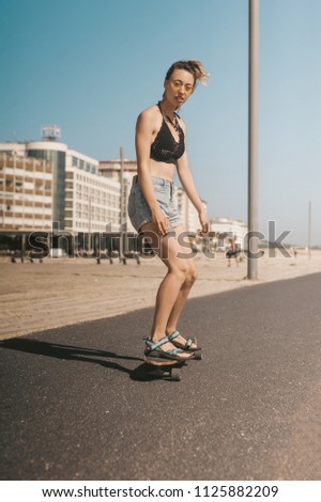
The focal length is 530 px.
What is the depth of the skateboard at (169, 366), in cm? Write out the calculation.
Edge pixels: (144, 364), (201, 359)
Physical size ≈ 34.2 cm
Size in pixels = √((201 − 144)² + (364 − 359)²) = 57 px
Distance from the camera = focal length × physical size / size in pixels = 530 × 34.2 / 57 = 318.0 cm
